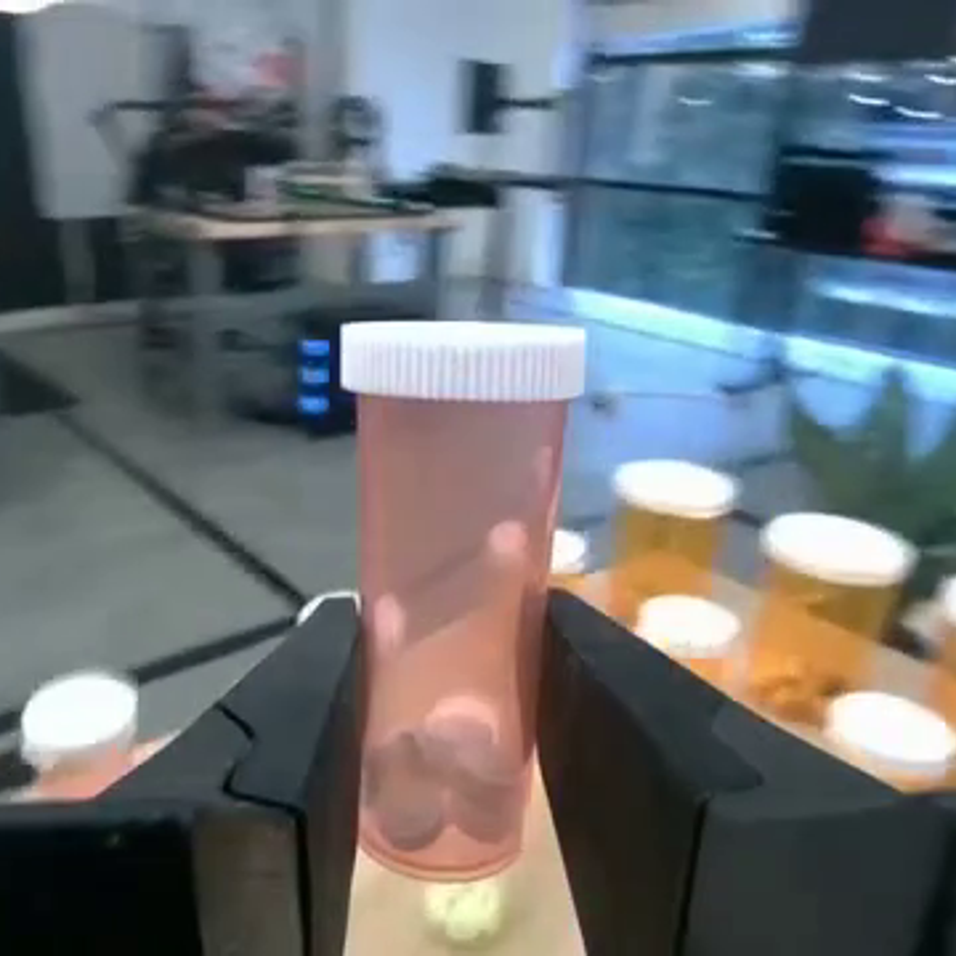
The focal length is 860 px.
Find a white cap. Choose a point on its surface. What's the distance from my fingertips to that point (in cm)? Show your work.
Where the fingertips would meet: at (438, 636), depth ≈ 11.0 cm
White cap: at (407, 359), depth ≈ 8.0 cm
Ahead = object depth - fingertip depth = 8.0 - 11.0 = -3.0 cm
Right of the fingertips ≈ -0.6 cm
Down from the fingertips ≈ -3.1 cm
Straight-line distance = √(ahead² + right² + down²) = √((-3.0)² + (-0.6)² + (-3.1)²) = 4.4 cm
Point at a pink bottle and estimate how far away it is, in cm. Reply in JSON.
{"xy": [466, 386], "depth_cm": 7.9}
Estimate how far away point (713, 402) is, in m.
4.085
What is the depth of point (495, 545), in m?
0.087
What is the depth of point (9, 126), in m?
4.038
